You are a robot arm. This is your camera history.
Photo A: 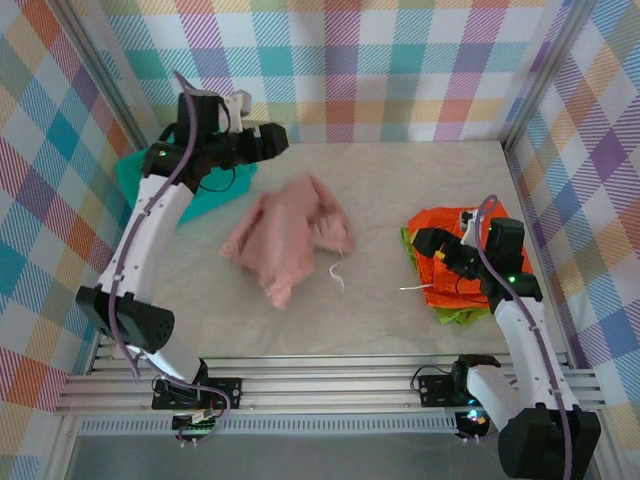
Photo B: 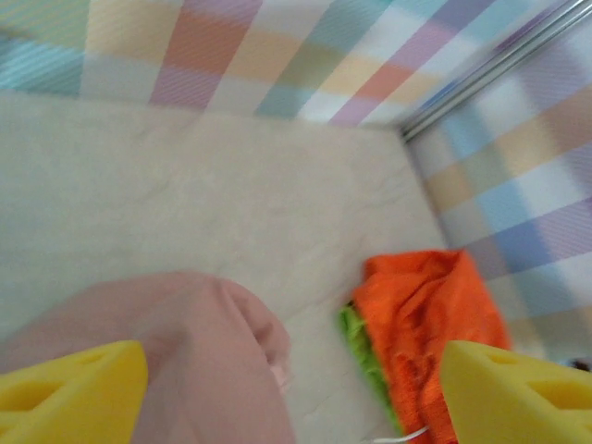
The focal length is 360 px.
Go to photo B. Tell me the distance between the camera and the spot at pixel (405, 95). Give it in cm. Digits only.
73.2
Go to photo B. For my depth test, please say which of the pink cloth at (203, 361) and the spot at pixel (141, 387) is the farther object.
pink cloth at (203, 361)
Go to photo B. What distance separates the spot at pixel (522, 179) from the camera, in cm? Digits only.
70.3
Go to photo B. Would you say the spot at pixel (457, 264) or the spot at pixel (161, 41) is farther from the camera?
spot at pixel (457, 264)
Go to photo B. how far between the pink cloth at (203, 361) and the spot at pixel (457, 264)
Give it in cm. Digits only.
43.9
